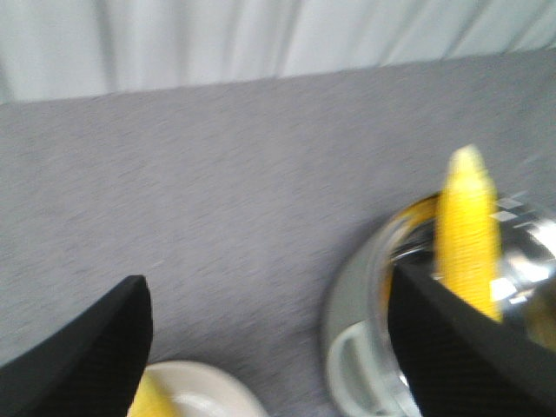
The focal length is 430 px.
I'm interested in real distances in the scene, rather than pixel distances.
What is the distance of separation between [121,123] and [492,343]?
21.17 inches

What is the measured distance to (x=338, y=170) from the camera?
1.870ft

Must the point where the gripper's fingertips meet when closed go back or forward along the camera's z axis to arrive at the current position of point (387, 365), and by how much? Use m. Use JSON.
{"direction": "forward", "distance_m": 0.205}

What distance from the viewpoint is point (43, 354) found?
78 mm

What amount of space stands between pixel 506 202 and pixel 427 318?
0.364 metres

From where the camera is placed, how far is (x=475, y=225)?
0.369 m

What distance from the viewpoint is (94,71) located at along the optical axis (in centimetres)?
53.9

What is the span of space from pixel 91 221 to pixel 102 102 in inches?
6.86

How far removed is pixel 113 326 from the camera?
0.298 feet

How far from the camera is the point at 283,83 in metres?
0.639

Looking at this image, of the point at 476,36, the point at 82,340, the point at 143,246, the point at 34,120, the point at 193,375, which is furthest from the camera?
the point at 476,36

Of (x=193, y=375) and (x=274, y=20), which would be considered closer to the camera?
(x=193, y=375)

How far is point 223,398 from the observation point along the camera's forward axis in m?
0.369

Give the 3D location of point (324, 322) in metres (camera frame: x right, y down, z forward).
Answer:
(0.060, 0.140, 0.454)

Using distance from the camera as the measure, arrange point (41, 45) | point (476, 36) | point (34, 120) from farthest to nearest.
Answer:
point (476, 36) → point (34, 120) → point (41, 45)

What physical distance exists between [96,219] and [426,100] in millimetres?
507

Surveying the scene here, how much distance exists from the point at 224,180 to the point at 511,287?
33.5 centimetres

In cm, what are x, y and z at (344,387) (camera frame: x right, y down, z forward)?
(6.7, 17.2, 37.7)

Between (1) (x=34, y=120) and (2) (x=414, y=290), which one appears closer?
(2) (x=414, y=290)

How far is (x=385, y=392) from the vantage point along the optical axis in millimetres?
323

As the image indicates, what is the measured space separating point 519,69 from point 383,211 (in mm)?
415

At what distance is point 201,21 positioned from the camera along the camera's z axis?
1.737 feet

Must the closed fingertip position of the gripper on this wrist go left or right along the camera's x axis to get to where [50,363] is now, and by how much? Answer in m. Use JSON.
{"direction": "left", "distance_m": 0.038}

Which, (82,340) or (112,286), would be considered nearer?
(82,340)

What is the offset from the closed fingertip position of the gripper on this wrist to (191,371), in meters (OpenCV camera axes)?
(-0.064, 0.122, 0.242)

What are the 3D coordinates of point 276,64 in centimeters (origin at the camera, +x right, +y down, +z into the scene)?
(1.4, -18.4, 62.6)

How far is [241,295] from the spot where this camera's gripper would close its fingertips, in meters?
0.348
